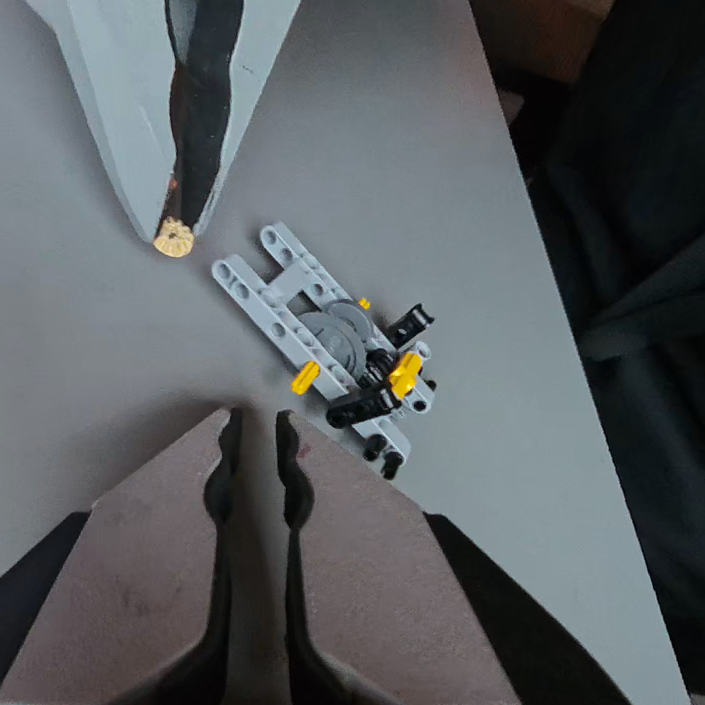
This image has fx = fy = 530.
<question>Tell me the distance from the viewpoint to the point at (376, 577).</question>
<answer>Roughly 3.1 inches.</answer>
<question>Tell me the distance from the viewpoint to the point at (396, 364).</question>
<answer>Roughly 7.4 inches.</answer>
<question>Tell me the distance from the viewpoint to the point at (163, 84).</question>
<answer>Roughly 5.2 inches.</answer>
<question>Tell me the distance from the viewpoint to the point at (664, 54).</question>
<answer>Roughly 11.1 inches.</answer>
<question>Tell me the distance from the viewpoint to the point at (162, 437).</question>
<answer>Roughly 5.9 inches.</answer>
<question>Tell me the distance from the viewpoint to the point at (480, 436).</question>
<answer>Roughly 8.7 inches.</answer>
